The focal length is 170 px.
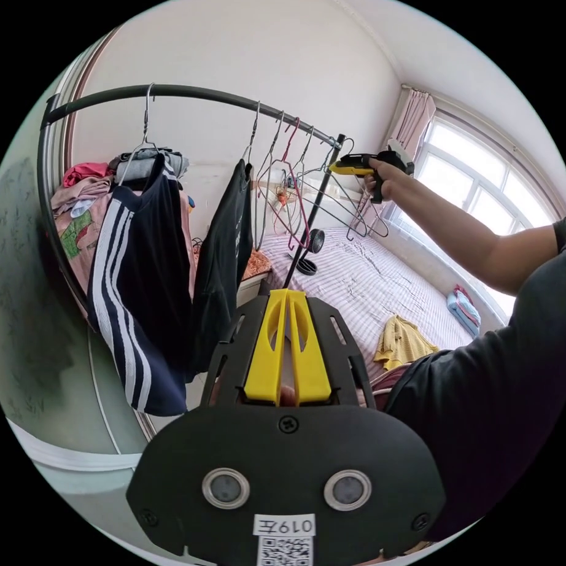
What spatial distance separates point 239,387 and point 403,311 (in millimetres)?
1450

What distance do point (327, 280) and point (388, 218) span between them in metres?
1.76

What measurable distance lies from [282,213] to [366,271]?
35.08 inches

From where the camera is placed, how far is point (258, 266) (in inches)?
39.72

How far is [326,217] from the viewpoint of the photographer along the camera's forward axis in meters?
1.76

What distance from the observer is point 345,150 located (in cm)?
134.3

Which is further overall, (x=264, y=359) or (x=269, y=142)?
(x=269, y=142)

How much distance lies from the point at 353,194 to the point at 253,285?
1.75 meters

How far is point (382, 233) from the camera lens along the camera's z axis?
2183 mm

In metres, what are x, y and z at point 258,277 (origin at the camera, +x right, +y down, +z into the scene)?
(-0.148, -0.032, 1.025)

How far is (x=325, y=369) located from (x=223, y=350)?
1.89 inches

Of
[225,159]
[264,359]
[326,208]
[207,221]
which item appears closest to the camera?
[264,359]

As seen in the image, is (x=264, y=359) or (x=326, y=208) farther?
(x=326, y=208)

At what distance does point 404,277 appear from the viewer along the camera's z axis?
5.384 ft

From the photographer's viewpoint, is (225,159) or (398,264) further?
(398,264)

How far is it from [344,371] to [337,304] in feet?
3.18

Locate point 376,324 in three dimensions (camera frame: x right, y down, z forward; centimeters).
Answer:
(57.7, 24.9, 95.2)

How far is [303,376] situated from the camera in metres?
0.07

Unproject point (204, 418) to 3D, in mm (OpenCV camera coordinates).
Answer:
(-27, 45, 44)

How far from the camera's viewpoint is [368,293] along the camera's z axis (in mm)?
1188

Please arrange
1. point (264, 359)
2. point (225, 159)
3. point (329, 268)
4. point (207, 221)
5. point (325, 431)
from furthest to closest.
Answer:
point (329, 268)
point (207, 221)
point (225, 159)
point (264, 359)
point (325, 431)

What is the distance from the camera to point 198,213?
0.91 meters

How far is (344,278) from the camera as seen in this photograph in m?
1.24
